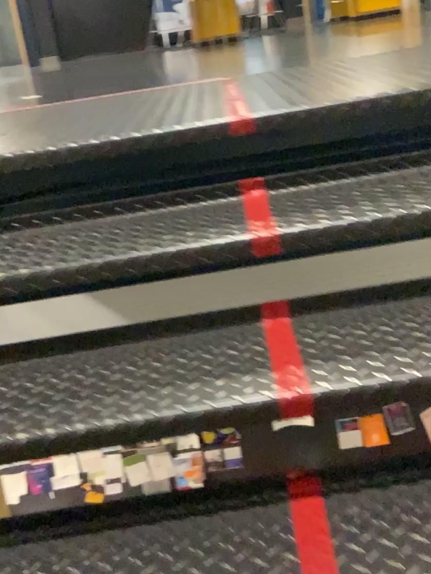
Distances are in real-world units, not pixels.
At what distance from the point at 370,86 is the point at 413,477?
974mm

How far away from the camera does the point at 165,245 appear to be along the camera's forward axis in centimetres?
150

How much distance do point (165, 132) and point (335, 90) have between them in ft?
1.60

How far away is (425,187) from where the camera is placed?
5.21ft

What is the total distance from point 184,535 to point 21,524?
26 cm

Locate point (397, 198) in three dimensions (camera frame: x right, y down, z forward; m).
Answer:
(0.34, -0.16, 1.53)

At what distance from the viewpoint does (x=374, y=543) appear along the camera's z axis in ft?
3.74

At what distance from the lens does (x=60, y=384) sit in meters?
1.40

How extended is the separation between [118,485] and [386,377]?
0.44 meters

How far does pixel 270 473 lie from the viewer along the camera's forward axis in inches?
50.8

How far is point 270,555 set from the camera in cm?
116

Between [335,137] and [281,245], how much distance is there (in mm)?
443

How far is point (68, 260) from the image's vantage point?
151 centimetres

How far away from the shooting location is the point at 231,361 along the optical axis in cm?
137

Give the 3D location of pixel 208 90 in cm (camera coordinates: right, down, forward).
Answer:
(-2, -58, 239)

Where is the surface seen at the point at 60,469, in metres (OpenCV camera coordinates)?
(-0.23, 0.28, 1.28)

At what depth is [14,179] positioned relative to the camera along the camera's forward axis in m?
1.80
